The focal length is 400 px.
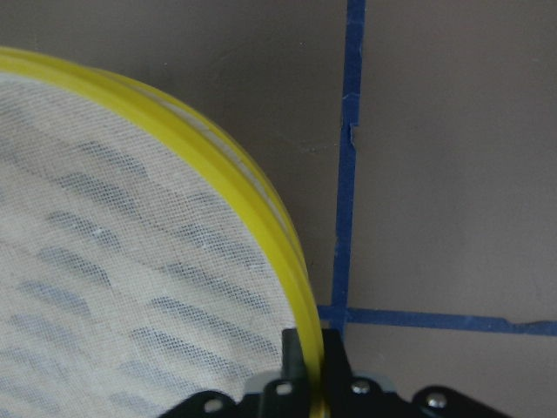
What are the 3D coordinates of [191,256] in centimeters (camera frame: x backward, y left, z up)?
(-15.9, 3.5, -1.9)

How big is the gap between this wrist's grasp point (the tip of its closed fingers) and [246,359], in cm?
2.6

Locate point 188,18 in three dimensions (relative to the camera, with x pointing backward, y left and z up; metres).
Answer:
(-0.238, 0.054, 0.112)

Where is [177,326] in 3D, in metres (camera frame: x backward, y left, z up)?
(-0.164, 0.041, -0.047)

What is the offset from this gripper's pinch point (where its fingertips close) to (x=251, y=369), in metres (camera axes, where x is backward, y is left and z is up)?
(-0.005, 0.024, -0.008)

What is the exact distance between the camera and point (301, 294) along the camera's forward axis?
0.13 metres

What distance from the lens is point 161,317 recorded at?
16.4cm

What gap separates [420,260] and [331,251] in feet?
0.18

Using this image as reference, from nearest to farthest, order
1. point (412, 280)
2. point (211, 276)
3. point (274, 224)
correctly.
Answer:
point (274, 224) → point (211, 276) → point (412, 280)

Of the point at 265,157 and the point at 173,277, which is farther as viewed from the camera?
the point at 265,157

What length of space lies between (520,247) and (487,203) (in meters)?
0.03

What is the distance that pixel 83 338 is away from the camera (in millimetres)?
168

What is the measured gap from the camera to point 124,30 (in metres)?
0.24

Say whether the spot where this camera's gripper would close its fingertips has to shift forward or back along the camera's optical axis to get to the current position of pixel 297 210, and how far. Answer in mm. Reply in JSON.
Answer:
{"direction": "forward", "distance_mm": 90}

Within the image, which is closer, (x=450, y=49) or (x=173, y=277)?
(x=173, y=277)

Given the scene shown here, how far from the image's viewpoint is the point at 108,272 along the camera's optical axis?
0.528ft

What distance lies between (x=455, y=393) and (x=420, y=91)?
0.574ft

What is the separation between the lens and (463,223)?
24.4 cm

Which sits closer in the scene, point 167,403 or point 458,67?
point 167,403

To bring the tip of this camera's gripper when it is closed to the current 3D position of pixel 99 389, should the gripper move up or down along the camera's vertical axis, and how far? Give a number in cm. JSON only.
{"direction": "down", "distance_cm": 2.0}

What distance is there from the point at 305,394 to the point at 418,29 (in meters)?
0.20

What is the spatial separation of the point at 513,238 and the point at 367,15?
15.7 cm

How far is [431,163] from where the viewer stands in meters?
0.24

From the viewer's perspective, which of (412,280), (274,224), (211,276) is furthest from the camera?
(412,280)

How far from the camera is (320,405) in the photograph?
136 millimetres

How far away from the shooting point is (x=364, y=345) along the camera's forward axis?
0.26m

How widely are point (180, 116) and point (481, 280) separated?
8.27 inches
